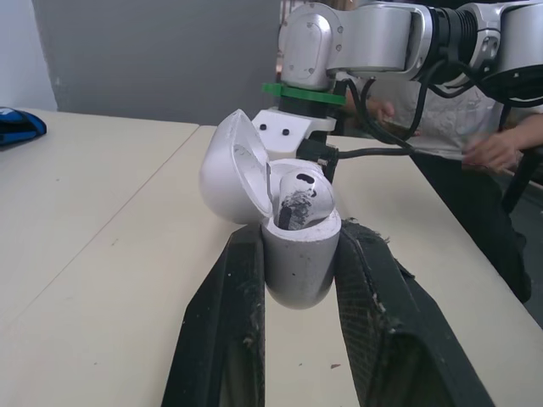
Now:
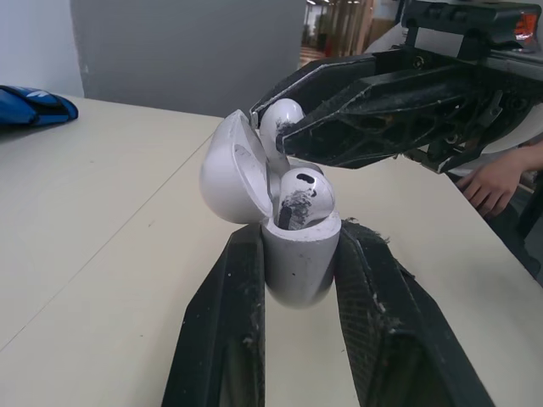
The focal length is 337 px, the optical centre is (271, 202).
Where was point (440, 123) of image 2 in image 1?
moved
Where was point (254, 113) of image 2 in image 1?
moved
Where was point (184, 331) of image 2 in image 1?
on the gripper
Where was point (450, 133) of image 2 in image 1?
moved
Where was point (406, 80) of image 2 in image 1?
moved
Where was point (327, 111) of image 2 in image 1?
moved
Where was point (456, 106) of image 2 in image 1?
moved
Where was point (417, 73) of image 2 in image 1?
moved
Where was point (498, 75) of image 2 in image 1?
moved
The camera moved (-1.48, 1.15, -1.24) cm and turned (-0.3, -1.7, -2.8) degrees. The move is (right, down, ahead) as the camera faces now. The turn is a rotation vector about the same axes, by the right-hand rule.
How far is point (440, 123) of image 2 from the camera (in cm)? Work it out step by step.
Same point in image 1: it moved, so can't triangulate
Depth ≈ 11.2 cm
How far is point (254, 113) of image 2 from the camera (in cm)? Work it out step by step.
Same point in image 1: it moved, so can't triangulate
Depth ≈ 10.0 cm
